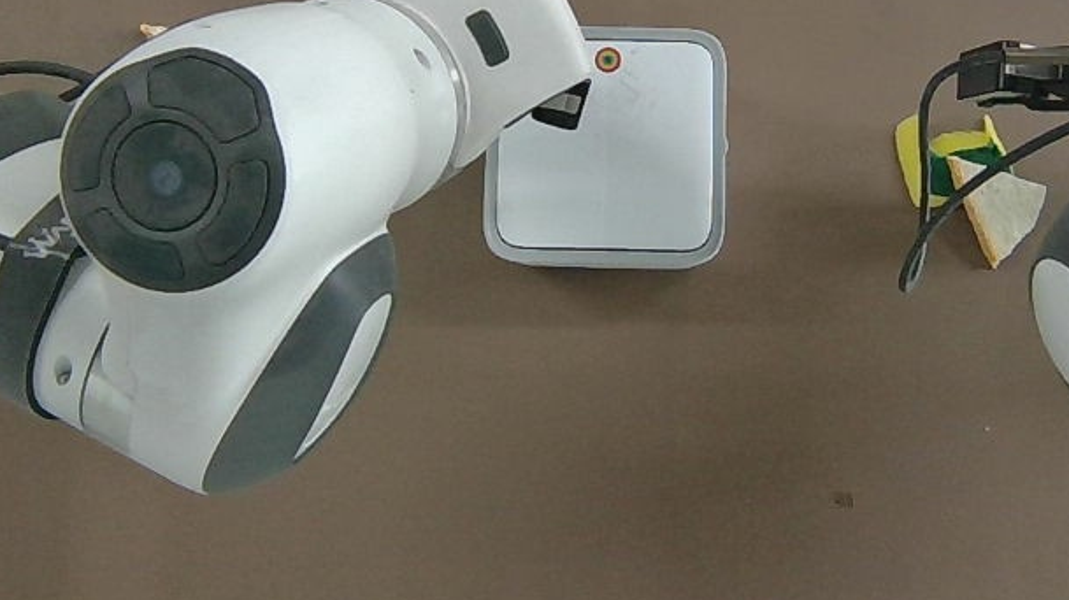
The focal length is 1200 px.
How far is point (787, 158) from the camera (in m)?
0.885
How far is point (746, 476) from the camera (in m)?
0.851
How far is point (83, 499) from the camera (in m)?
0.830
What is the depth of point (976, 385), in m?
0.863
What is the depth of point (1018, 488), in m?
0.852
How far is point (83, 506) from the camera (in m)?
0.829
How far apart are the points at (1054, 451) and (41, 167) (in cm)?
69.6
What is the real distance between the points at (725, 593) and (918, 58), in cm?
41.0
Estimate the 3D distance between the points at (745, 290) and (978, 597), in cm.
26.9
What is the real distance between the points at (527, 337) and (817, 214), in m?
0.228
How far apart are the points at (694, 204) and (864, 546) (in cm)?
28.9
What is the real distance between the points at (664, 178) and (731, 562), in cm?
29.0
